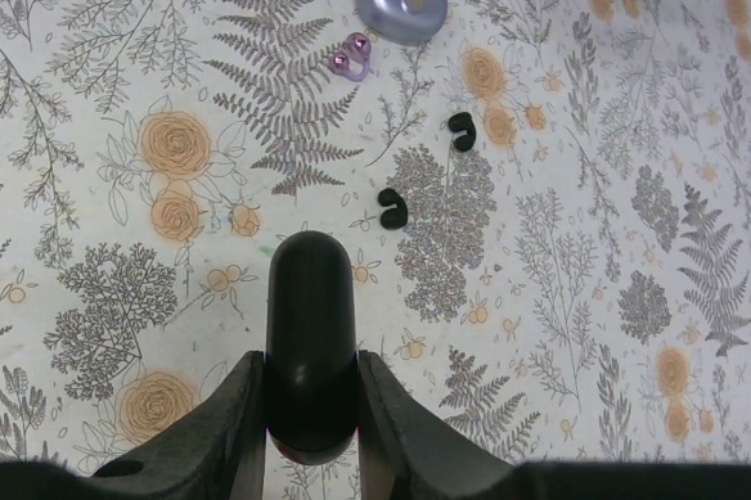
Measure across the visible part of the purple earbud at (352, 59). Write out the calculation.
True size ~ 2.7 cm
Opposite edges: (345, 75), (364, 36)
Size in pixels = sqrt((364 - 345)**2 + (75 - 36)**2) = 43 px
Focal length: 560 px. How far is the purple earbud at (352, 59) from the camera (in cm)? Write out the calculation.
Depth = focal length * true size / size in pixels = 560 * 2.7 / 43 = 35.2 cm
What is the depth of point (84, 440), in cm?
27.9
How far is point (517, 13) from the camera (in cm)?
43.2
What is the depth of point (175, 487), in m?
0.061
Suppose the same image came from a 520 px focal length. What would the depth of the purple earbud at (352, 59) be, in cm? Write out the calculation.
Depth = focal length * true size / size in pixels = 520 * 2.7 / 43 = 32.7 cm
